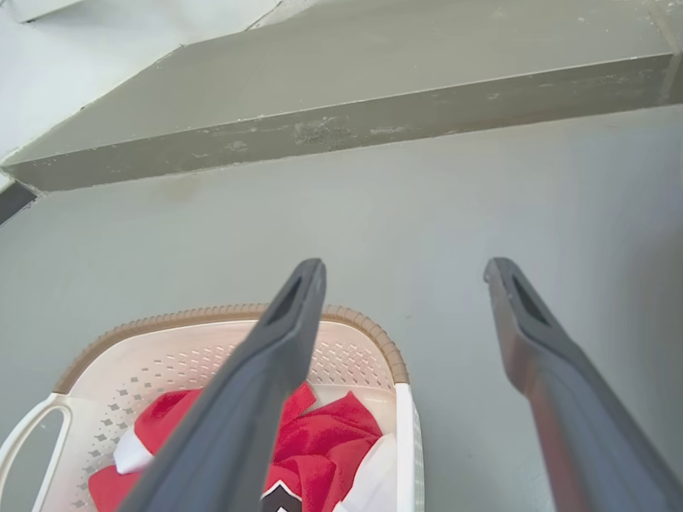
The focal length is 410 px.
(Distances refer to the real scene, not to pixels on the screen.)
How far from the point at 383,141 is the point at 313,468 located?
15.98 inches

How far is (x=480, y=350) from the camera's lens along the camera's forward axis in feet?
1.22

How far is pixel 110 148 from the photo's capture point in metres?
0.68

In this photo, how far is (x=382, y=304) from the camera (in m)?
0.44

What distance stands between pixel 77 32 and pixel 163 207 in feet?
1.09

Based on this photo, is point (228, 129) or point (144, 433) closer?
point (144, 433)

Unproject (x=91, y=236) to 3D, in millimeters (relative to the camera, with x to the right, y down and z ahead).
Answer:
(-392, -31, 689)

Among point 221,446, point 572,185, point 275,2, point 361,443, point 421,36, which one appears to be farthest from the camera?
point 275,2

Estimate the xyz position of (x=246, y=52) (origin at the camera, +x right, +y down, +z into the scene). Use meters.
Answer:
(-0.157, -0.340, 0.685)

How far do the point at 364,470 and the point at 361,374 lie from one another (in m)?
0.07

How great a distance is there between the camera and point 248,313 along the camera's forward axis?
1.053 feet

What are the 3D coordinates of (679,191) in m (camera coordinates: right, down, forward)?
(0.345, -0.065, 0.374)

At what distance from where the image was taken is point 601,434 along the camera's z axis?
0.06 m

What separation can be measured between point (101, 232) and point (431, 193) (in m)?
0.52

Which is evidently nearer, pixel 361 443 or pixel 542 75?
pixel 361 443

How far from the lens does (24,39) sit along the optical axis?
2.167 feet

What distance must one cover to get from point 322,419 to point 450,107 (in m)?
0.38

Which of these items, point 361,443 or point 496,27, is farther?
point 496,27

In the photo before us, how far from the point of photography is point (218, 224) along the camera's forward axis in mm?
596

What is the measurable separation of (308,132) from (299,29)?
228mm

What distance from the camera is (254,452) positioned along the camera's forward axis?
69mm

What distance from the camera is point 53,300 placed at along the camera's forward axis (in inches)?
25.23

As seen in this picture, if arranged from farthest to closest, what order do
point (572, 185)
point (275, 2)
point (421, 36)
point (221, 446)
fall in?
point (275, 2) → point (421, 36) → point (572, 185) → point (221, 446)
